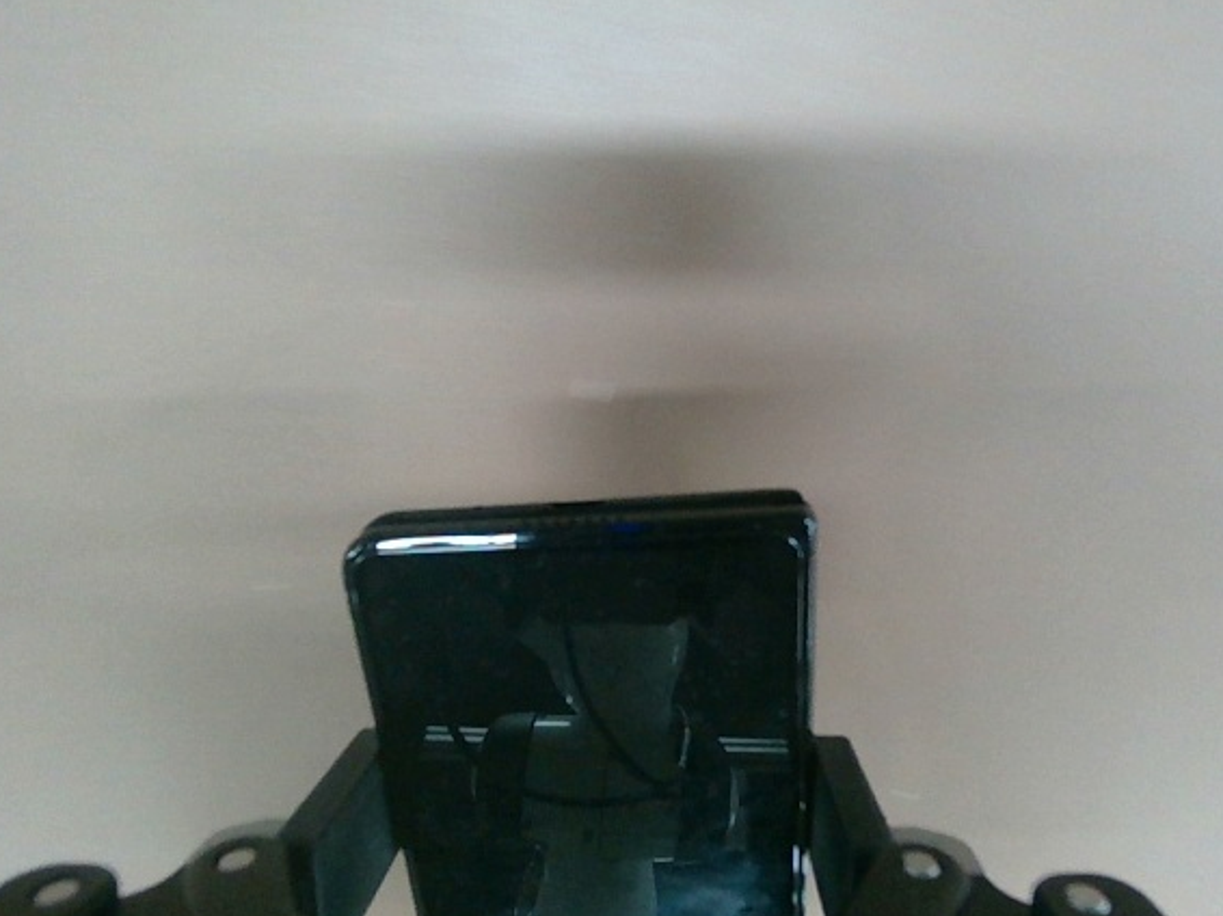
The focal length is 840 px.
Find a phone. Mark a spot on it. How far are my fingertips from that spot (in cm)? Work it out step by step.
Where the fingertips would meet: at (611, 765), depth ≈ 16.4 cm
Phone: at (586, 668), depth ≈ 13.6 cm
Forward = object depth − fingertip depth = 13.6 − 16.4 = -2.8 cm
Right of the fingertips ≈ -0.2 cm
Down from the fingertips ≈ -2.6 cm
Straight-line distance = √(forward² + right² + down²) = √((-2.8)² + (-0.2)² + (-2.6)²) = 3.8 cm
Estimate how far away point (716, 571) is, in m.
0.13
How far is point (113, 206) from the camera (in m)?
0.21
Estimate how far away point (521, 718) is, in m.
0.14
